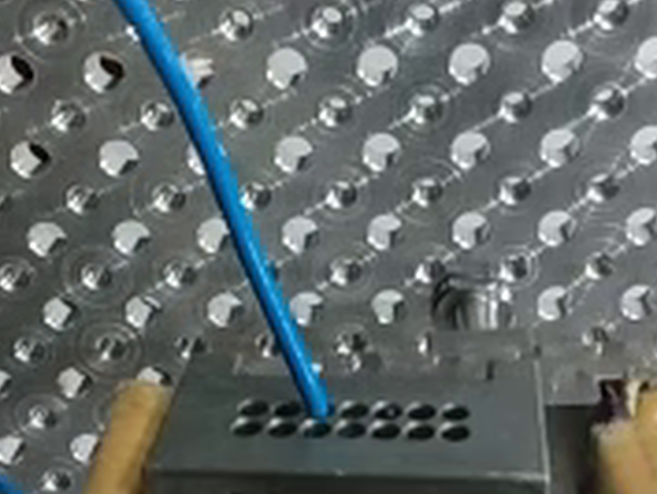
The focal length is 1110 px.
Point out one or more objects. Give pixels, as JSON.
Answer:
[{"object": "grey connector", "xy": [350, 436]}, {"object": "cable", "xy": [202, 135]}]

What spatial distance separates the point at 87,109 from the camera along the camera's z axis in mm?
255

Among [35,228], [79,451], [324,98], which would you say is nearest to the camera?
[324,98]

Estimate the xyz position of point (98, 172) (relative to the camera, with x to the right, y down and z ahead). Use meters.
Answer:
(-0.053, -0.017, 0.261)

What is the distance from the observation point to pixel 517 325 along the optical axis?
0.270m

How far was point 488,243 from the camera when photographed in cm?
26.1

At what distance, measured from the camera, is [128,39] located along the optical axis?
0.247 meters

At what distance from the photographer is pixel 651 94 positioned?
242 millimetres

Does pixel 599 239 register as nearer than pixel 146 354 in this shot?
Yes

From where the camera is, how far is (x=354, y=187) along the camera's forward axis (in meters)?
0.257

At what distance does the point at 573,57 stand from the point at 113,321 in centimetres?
12.7

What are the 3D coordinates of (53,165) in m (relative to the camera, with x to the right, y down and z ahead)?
(-0.063, -0.019, 0.261)

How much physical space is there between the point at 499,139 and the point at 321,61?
0.043 m

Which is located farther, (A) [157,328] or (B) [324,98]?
(A) [157,328]

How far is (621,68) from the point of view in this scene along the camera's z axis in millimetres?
240

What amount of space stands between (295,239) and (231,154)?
0.025 meters

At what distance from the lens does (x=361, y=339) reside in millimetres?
275

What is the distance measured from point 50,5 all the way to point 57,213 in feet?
0.161
